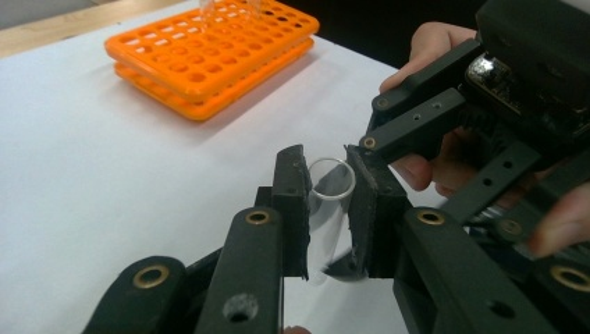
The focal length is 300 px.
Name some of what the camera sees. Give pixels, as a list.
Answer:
- clear glass test tube (329, 202)

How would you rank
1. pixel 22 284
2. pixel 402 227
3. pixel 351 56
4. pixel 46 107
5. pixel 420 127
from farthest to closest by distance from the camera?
1. pixel 351 56
2. pixel 46 107
3. pixel 22 284
4. pixel 420 127
5. pixel 402 227

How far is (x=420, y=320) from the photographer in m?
0.066

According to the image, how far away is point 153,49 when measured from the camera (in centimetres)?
29.8

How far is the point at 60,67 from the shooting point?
329 millimetres

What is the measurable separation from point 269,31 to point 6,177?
290 millimetres

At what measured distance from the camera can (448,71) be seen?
138 millimetres

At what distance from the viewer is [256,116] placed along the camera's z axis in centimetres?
33.0

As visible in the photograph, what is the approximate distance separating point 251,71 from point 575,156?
0.915ft

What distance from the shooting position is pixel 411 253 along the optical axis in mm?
68

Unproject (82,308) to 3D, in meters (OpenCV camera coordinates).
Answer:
(-0.129, 0.086, 0.183)

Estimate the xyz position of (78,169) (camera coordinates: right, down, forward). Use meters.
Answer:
(-0.179, 0.002, 0.248)

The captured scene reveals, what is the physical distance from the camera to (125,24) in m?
0.416

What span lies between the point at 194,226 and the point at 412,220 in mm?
195

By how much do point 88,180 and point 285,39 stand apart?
254 millimetres

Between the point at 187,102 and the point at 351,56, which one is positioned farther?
the point at 351,56

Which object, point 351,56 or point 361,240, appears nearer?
point 361,240

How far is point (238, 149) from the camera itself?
11.52 inches
